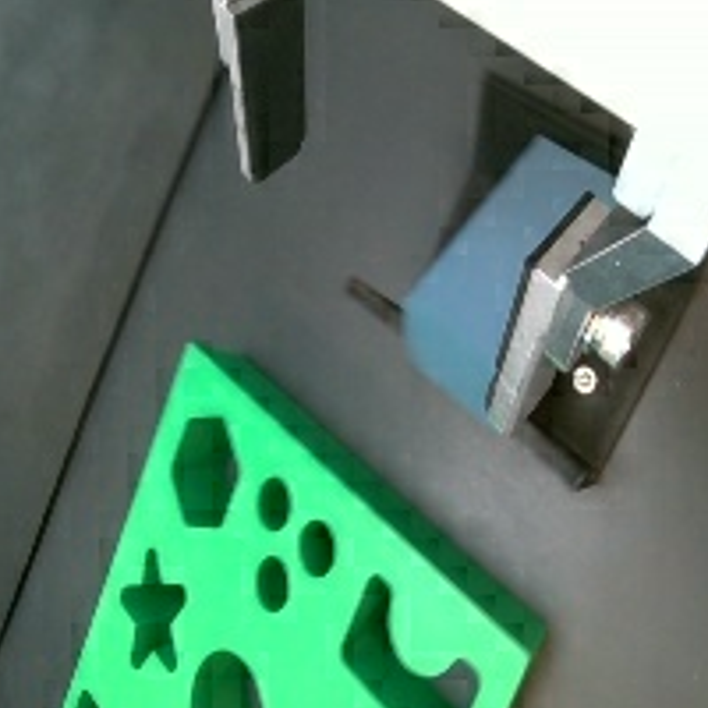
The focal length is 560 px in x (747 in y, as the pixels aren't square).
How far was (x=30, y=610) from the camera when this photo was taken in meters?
0.46

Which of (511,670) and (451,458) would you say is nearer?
(511,670)

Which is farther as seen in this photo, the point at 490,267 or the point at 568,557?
the point at 568,557

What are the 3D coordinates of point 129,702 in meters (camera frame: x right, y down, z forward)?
(-0.137, 0.160, 0.329)

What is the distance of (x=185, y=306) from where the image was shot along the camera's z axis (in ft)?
1.34

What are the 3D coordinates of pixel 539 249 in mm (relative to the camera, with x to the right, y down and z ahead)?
(37, -16, 111)

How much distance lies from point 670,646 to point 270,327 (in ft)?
0.85

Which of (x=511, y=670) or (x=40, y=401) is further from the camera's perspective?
(x=40, y=401)

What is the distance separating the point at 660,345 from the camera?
257 millimetres

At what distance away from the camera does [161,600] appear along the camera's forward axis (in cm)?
35.3

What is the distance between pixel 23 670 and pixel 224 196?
0.34 m

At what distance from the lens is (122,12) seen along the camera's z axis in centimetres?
38.1

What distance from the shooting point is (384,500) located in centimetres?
29.3

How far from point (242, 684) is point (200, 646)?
0.05 meters

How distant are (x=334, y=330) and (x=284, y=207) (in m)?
0.08

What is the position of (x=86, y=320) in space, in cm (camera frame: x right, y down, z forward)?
(-20.7, -2.0, 42.5)

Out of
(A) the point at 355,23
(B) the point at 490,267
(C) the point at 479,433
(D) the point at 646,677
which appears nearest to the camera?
(B) the point at 490,267

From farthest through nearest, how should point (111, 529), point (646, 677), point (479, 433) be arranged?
1. point (111, 529)
2. point (479, 433)
3. point (646, 677)

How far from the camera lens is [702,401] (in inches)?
9.94

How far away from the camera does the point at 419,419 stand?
0.32 m

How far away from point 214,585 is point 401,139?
0.23 metres

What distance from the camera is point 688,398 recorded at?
0.838 ft

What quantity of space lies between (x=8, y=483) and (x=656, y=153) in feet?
1.61
